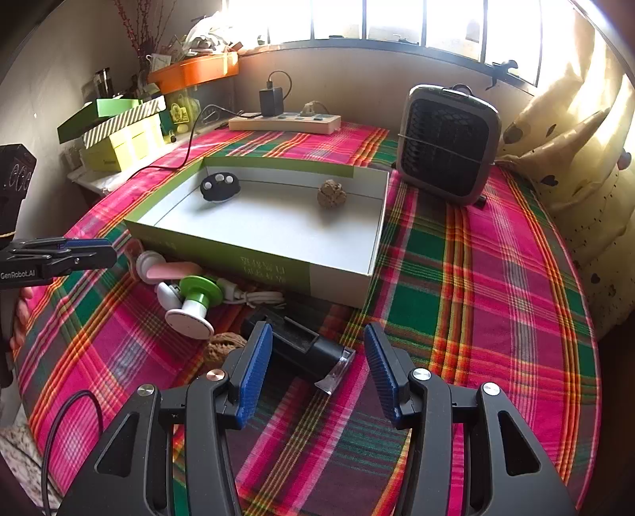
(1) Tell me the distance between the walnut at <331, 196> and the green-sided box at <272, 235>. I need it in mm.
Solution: 67
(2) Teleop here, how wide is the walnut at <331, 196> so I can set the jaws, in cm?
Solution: 2.7
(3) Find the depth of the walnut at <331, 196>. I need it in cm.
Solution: 22.4
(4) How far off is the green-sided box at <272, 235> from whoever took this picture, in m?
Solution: 0.218
